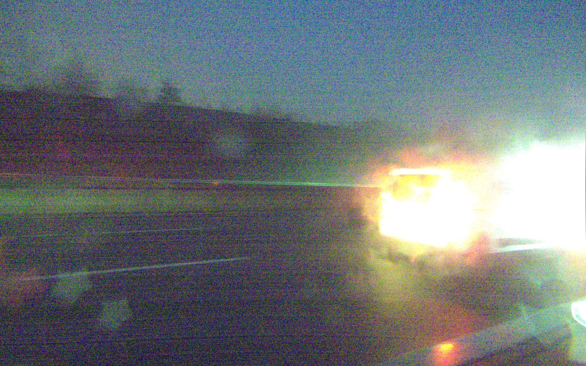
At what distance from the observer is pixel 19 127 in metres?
35.4

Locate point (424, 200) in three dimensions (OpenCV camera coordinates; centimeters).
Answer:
(203, 23, 472)

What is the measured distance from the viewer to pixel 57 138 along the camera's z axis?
3561 cm

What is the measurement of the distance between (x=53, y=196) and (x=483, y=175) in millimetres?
14053

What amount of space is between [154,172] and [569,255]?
3897 cm

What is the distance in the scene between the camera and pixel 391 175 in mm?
4482

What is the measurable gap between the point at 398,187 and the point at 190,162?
127 ft

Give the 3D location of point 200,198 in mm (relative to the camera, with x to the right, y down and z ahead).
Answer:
(-4421, 588, 14039)

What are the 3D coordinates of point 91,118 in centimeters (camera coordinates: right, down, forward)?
(-2875, -899, 4232)

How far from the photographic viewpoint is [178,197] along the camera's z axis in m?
13.6

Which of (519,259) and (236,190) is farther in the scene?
(236,190)

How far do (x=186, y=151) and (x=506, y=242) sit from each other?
3914 cm

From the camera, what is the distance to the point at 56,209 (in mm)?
11461

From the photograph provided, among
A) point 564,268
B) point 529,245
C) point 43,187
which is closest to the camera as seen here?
point 564,268

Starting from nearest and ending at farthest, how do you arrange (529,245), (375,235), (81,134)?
1. (375,235)
2. (529,245)
3. (81,134)

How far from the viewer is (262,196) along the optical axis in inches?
610

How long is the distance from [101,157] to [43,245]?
115ft

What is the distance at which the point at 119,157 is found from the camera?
37.6 metres

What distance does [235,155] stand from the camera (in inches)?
1799

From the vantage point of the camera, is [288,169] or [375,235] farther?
[288,169]

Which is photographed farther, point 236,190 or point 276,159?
point 276,159

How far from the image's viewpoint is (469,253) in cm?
521

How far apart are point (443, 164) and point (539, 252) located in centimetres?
365
